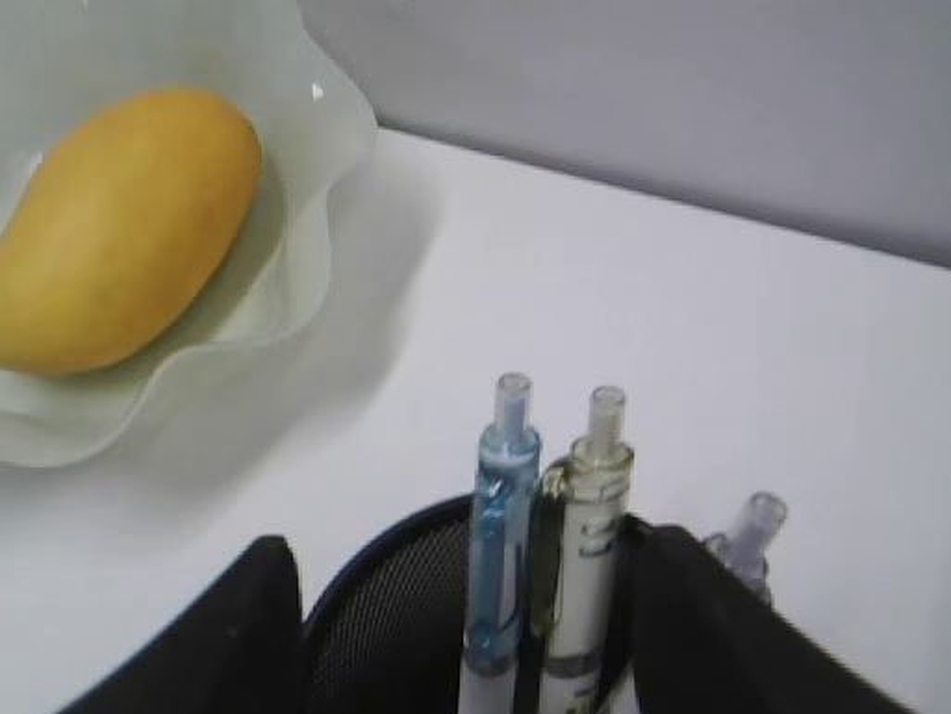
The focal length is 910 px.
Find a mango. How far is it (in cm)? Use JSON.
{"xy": [108, 230], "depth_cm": 27.8}
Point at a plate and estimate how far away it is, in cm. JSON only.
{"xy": [317, 177], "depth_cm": 30.6}
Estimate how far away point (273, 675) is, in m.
0.106
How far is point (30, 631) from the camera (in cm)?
26.3
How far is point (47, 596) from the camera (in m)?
0.267
